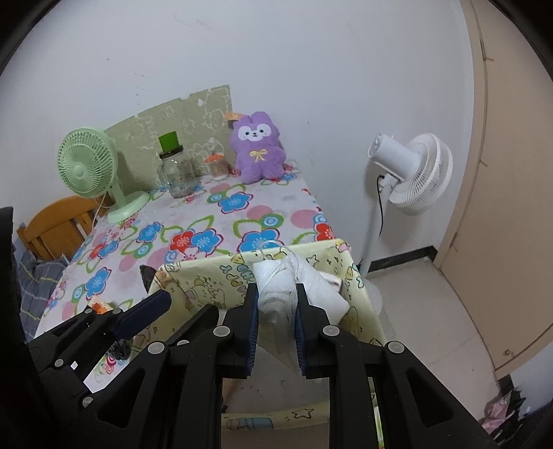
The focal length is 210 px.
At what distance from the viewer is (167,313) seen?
0.187 metres

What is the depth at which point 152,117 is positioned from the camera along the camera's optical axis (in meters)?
0.521

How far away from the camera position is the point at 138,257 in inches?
14.98

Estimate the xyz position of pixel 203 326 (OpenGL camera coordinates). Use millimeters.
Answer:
(-44, -56, -120)

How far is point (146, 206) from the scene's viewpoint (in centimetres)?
56.7

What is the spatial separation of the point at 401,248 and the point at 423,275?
25.4cm

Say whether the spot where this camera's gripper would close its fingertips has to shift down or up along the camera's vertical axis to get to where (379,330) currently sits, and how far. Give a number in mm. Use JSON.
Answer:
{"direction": "down", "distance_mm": 28}

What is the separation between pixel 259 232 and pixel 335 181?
48.6cm

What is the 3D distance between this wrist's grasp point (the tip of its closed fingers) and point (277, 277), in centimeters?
2.2

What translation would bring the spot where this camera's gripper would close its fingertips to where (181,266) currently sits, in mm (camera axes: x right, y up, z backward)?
(-96, 6, -73)

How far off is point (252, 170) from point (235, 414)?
521 millimetres

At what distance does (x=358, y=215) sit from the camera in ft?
2.809

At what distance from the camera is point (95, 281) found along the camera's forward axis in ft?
1.106

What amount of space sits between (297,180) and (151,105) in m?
0.528

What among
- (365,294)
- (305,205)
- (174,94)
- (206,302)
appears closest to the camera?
(365,294)

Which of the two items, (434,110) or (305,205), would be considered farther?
(434,110)

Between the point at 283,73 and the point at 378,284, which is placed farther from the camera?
the point at 378,284

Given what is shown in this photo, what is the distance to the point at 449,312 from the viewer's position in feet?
2.710

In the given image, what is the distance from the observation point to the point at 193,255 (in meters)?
0.363

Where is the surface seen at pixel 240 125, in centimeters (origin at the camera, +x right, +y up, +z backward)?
(-9.8, 31.7, -54.4)

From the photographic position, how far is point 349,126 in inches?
24.52

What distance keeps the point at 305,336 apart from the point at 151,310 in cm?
11.8

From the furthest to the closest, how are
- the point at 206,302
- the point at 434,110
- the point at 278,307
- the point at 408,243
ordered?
1. the point at 408,243
2. the point at 434,110
3. the point at 206,302
4. the point at 278,307

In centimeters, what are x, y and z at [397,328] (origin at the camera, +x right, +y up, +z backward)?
(60.6, -45.4, -85.4)

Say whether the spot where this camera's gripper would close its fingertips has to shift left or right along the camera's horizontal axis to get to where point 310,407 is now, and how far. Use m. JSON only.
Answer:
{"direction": "right", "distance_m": 0.023}

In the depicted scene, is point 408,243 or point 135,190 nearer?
point 135,190

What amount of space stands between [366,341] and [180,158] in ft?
1.876
